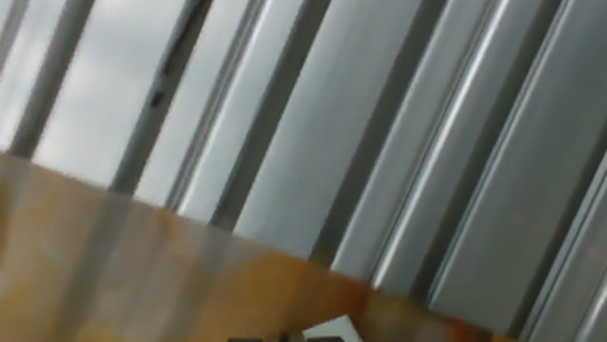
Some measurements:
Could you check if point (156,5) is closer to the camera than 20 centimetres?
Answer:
no
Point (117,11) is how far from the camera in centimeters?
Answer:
26.2 centimetres
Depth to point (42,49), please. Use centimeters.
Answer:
26.4 centimetres
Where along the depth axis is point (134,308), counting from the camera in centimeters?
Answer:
26.9 centimetres
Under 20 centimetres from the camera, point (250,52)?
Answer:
no
